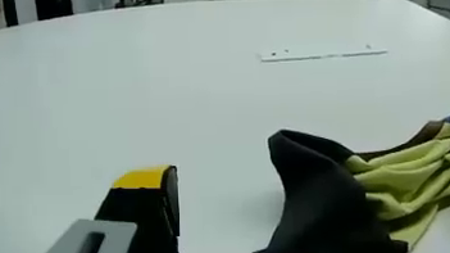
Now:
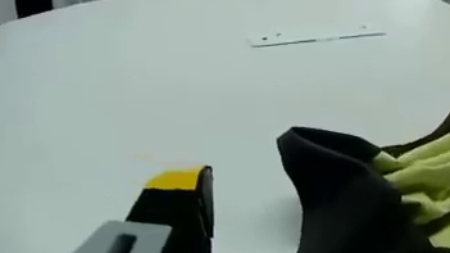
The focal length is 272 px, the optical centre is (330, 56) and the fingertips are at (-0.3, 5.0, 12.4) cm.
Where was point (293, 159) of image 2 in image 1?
[279, 155]
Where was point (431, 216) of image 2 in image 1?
[394, 214]
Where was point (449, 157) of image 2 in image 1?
[415, 165]
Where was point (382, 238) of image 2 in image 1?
[346, 225]
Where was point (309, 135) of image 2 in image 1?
[294, 137]
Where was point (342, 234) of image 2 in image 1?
[312, 218]
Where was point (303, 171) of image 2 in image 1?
[287, 165]
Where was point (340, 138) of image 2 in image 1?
[320, 141]
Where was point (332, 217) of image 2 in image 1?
[306, 204]
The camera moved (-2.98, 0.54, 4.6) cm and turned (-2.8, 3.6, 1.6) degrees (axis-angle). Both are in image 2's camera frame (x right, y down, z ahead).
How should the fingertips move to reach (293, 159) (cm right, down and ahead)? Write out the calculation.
Match in image 1: (279, 155)
Lens distortion: small
With the camera's turn undone = (279, 155) rotated by (2.8, -3.6, -1.6) degrees = (265, 143)
Disparity in x = 265 − 293 = -28 px
Pixels from centre = 265 − 330 = -65 px
Depth = (focal length × move right − pixels from centre × move ahead) ÷ disparity = (272 × (-2.98) − (-65) × 4.6) ÷ (-28) = (-810.56 − (-299)) ÷ (-28) = -511.56 ÷ (-28) = 18.3 cm
Right of the camera ≈ -2.7 cm
Down from the camera ≈ 7.3 cm
Offset = (right, down, depth) − fingertips = (-2.7, 7.3, 18.3) − (-0.3, 5.0, 12.4) = (-2.4, 2.3, 5.9) cm
If I closed now, would that point be between the fingertips? no
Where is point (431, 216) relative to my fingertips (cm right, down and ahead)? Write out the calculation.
Match in image 1: (394, 214)
Lens distortion: too large to triangulate
Estimated depth ≈ 18.0 cm
Right of the camera ≈ 8.1 cm
Down from the camera ≈ 12.8 cm
Offset = (right, down, depth) − fingertips = (8.1, 12.8, 18.0) − (-0.3, 5.0, 12.4) = (8.4, 7.8, 5.6) cm
If I closed now, would that point be between the fingertips? no
